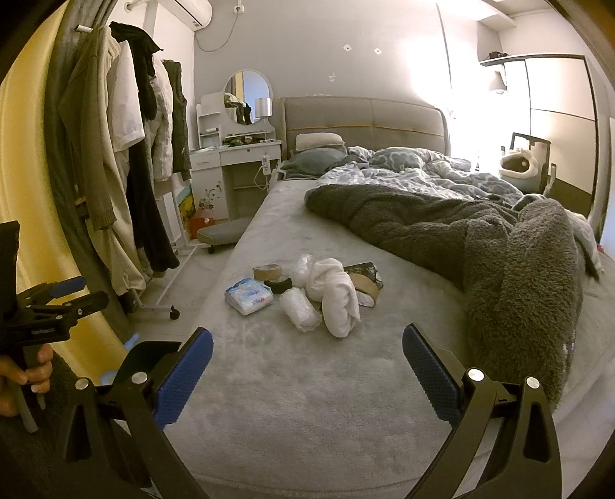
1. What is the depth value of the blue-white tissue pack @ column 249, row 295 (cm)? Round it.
Around 34 cm
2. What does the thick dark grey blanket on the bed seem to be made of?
Fluffy, fleece-like fabric
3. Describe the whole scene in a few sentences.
A gripper with two padded jaws points toward a bed in a bedroom, with a small group of items lying on the grey sheet and a thick dark blanket bunched up on the right. Clothes hang on a rack at the left beside a yellow curtain, and a white dressing table with a mirror stands near the headboard. A hand holding another black device is visible at the left edge.
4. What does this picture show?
It shows a bedroom seen from a gripper's camera, with a few small items on a large unmade bed and clothes hanging on a rack to the left.
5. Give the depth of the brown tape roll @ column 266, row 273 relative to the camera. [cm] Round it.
Around 38 cm
